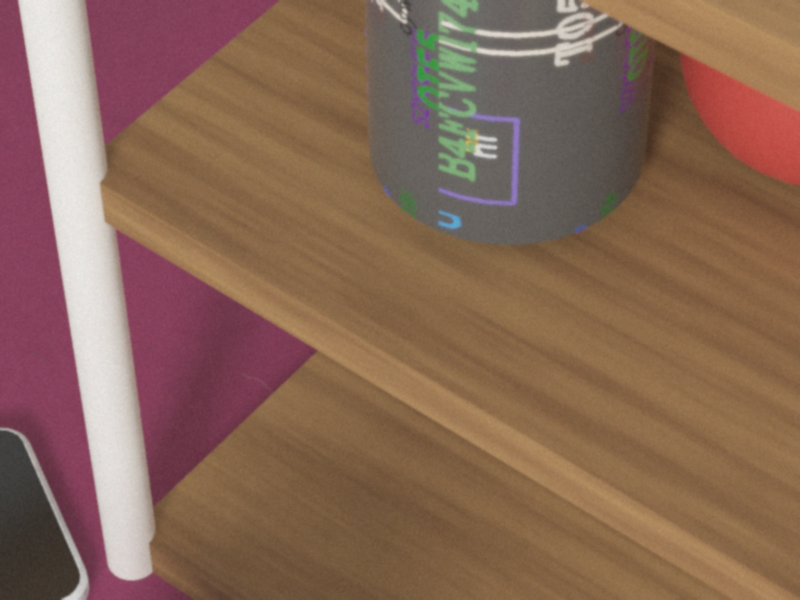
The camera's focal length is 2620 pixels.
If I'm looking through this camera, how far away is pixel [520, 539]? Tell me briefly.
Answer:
822 millimeters from the camera.
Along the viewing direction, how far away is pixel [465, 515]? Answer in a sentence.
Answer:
It's about 828 millimeters away.
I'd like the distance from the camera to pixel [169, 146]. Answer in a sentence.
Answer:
That's 710 millimeters.
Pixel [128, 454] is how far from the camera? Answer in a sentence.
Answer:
I'd estimate 786 millimeters.
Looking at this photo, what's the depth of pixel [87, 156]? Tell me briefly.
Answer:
Around 691 millimeters.
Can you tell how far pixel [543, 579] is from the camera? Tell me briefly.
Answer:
Close to 812 millimeters.
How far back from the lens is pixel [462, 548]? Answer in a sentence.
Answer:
I'd say 820 millimeters.
